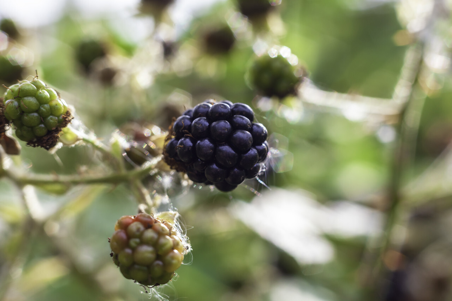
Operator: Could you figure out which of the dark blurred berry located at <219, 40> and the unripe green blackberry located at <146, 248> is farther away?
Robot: The dark blurred berry.
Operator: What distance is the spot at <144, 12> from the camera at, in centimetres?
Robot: 17.1cm.
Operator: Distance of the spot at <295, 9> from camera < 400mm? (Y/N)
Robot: Y.
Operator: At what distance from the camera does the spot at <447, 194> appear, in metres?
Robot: 0.173m.
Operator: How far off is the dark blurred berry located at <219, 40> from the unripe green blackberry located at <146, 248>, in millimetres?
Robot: 92mm.
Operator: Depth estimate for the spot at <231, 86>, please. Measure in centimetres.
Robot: 20.8cm.
